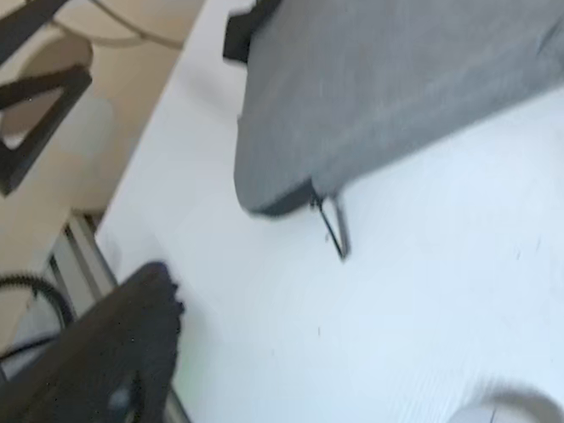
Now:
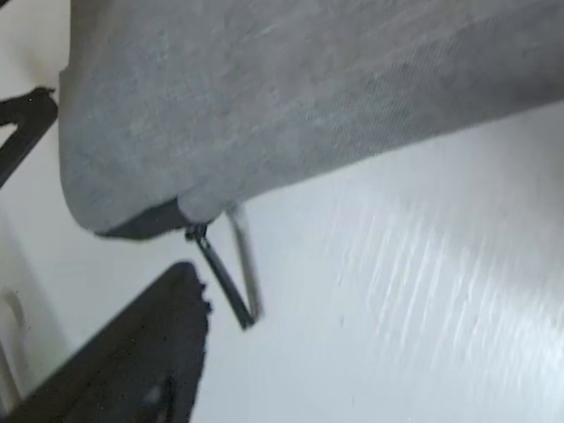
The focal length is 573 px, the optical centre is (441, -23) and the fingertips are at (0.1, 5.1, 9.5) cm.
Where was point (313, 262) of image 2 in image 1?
[386, 219]
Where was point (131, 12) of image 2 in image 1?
[298, 73]
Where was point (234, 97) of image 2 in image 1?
[356, 111]
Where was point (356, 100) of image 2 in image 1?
[419, 106]
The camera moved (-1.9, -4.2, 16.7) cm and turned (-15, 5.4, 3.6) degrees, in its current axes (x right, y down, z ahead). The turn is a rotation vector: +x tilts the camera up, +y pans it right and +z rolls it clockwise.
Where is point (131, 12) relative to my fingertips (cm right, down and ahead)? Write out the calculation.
Match in image 1: (298, 73)
Lens distortion: small
With the camera's turn undone = (298, 73) rotated by (15, -5.4, -3.6) degrees = (243, -67)
Parallax in x = 243 - 131 = 112 px
Pixels from centre = 243 - 441 = -198 px
Depth = (focal length * move right - pixels from centre * move ahead) / parallax = (573 * (-1.9) - (-198) * 16.7) / 112 = (-1088.7 - (-3306.6)) / 112 = 2217.9 / 112 = 19.8 cm
Right of the camera = (x - centre x) * depth / focal length = (131 - 441) * 19.8 / 573 = -10.7 cm
Down from the camera = (y - centre y) * depth / focal length = (12 - (-23)) * 19.8 / 573 = 1.2 cm
From the fingertips = (right, down, depth) - fingertips = (-10.7, 1.2, 19.8) - (0.1, 5.1, 9.5) = (-10.8, -3.9, 10.3) cm
Is that point where the fingertips would close? no
